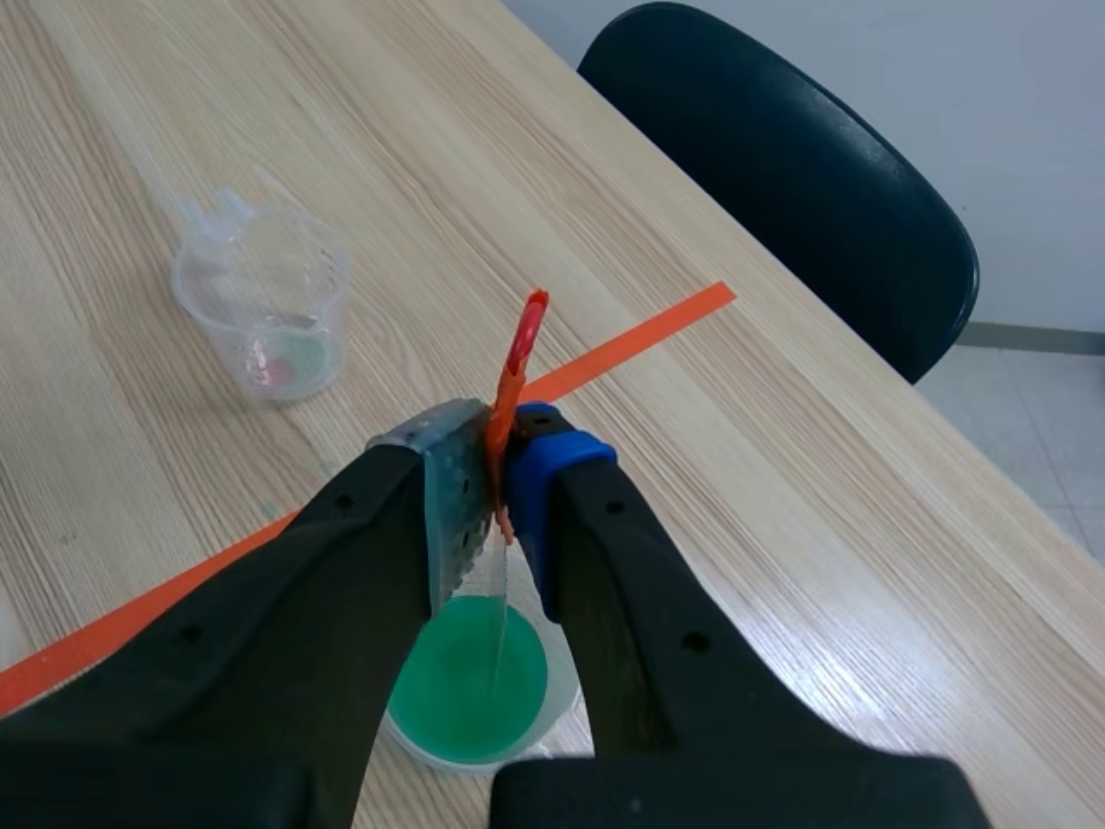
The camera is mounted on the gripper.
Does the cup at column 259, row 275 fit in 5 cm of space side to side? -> No
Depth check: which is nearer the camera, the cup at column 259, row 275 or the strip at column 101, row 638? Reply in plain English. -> The strip, I think.
